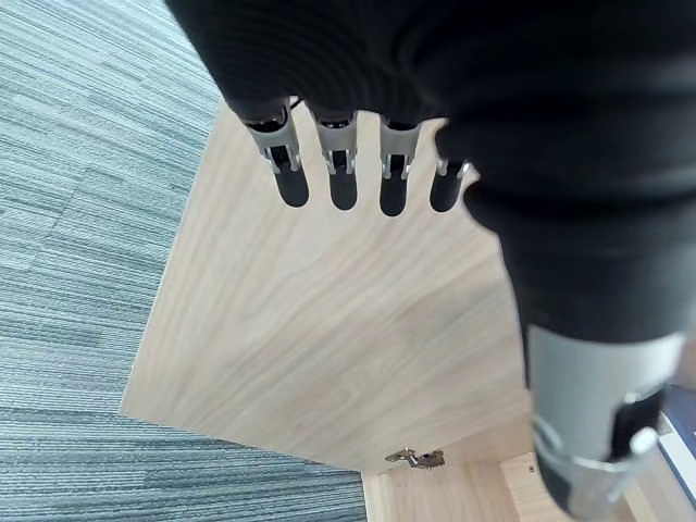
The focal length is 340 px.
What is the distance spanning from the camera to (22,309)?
481 mm

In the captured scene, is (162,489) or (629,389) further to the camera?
(162,489)

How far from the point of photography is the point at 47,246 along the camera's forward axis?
0.55 m

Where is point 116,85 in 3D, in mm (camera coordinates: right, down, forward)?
(-609, -499, 869)

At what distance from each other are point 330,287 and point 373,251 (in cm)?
4.9

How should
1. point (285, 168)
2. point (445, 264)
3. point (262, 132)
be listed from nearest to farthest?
point (262, 132), point (285, 168), point (445, 264)

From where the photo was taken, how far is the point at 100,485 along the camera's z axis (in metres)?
0.42

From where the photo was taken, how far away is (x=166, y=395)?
396 millimetres

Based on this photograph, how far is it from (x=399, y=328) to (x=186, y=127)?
3.015 feet

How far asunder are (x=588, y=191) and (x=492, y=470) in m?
0.84

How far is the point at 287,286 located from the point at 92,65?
1.01m

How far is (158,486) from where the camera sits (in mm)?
451

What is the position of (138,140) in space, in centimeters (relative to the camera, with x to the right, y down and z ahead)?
(-50.7, -32.7, 79.9)

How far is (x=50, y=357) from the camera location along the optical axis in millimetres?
468

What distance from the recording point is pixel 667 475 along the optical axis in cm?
37.5

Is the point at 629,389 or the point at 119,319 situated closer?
the point at 629,389

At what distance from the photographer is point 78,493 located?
40.6 centimetres
